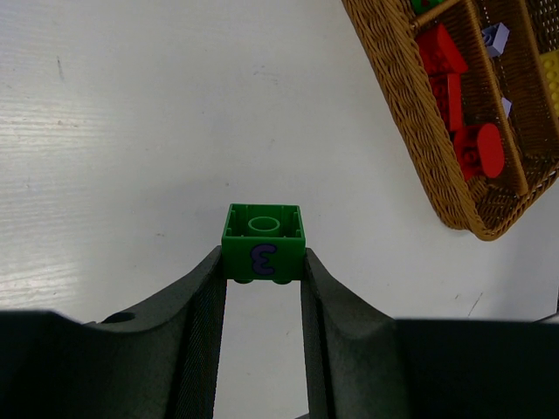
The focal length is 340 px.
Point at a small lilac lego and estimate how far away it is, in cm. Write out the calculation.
Location: (494, 37)
Opposite edges: (493, 24), (502, 53)
Size in the image = sqrt((502 - 493)^2 + (53 - 24)^2) = 30 px
Physical size ≈ 3.6 cm
Depth = focal length * physical size / size in the image = 340 * 3.6 / 30 = 40.8 cm
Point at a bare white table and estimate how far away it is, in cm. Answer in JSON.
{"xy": [131, 131], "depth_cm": 28.6}
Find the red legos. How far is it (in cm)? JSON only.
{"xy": [450, 78], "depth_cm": 37.7}
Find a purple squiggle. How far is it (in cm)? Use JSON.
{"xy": [258, 260], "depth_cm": 13.1}
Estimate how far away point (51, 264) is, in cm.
27.3
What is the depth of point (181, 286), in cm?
9.7
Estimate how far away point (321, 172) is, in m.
0.369
